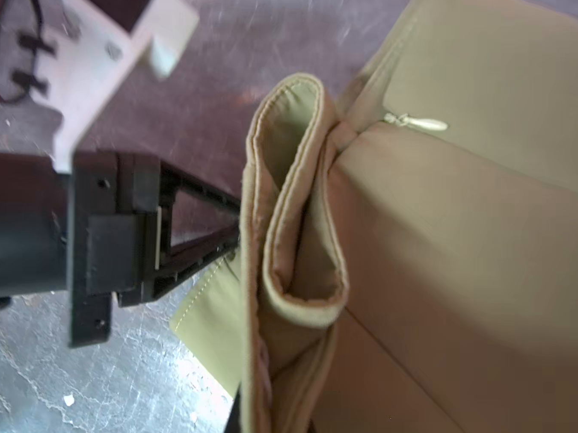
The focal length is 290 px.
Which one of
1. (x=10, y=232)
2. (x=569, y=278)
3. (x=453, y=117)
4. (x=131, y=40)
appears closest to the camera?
(x=10, y=232)

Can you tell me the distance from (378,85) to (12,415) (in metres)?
0.346

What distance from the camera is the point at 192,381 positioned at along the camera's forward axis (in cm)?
18.3

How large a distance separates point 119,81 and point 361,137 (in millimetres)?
129

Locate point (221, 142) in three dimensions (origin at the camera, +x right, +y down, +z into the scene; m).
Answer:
(-0.052, -0.053, 0.214)

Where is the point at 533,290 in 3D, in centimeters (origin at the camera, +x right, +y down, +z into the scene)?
(11.0, 3.1, 14.3)

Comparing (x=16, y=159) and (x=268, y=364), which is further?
(x=16, y=159)

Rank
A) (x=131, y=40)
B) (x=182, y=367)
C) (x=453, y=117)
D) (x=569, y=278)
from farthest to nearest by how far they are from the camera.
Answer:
1. (x=182, y=367)
2. (x=453, y=117)
3. (x=569, y=278)
4. (x=131, y=40)

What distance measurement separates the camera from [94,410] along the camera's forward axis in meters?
0.194

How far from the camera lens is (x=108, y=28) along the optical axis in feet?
0.360

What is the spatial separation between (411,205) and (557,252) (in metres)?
0.064

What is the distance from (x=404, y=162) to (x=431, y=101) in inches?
1.47

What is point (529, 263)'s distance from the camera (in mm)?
145

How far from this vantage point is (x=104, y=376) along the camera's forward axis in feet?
0.647

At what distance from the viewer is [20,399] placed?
20.9 centimetres

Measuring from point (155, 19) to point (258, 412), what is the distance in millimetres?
144

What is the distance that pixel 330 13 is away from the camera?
0.214 metres

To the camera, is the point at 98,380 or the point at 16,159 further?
the point at 98,380

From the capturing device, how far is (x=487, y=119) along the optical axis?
0.524 ft

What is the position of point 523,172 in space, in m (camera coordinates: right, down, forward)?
(0.116, -0.021, 0.155)

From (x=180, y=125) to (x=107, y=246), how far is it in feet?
0.508

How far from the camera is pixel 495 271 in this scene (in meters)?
0.147

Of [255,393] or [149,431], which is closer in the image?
[255,393]
